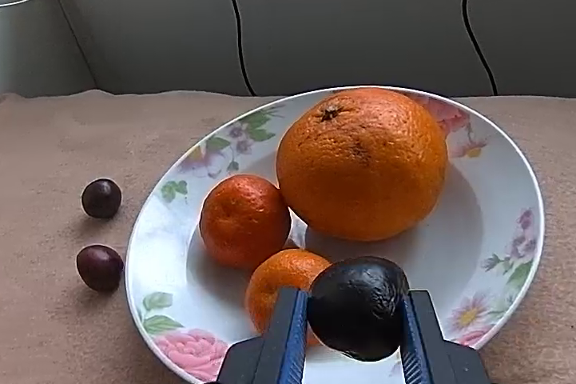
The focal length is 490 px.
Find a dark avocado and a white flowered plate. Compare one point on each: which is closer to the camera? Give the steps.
Dark avocado: pixel (355, 296), depth ≈ 11.4 cm
White flowered plate: pixel (474, 253), depth ≈ 19.2 cm
Compare the depths: 11.4 < 19.2
Closer to the camera: dark avocado
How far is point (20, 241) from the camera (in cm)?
26.9
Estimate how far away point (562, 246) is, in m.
0.205
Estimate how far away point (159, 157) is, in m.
0.305
